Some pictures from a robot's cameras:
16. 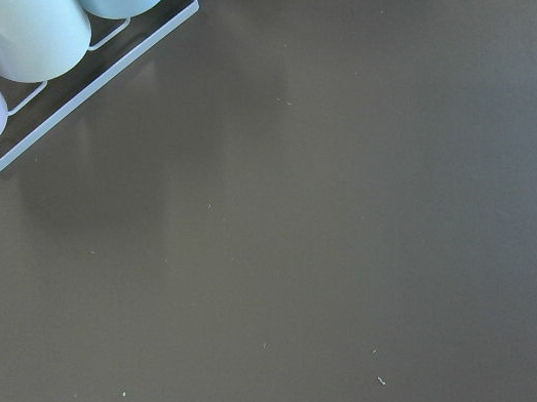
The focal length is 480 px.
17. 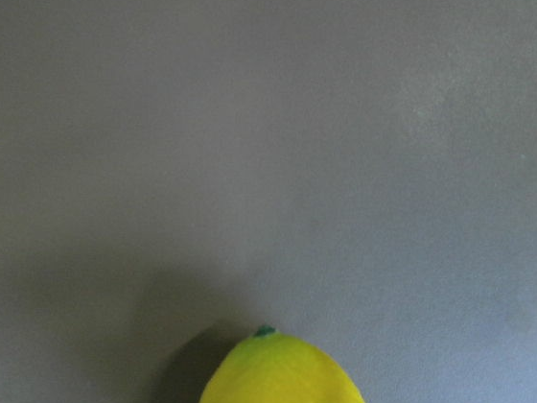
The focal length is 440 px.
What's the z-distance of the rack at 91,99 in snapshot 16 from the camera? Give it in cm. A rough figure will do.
42
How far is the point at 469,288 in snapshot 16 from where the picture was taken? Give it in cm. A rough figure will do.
40
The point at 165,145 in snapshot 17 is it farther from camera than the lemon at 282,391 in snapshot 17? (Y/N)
Y
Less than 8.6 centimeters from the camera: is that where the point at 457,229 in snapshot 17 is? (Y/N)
N
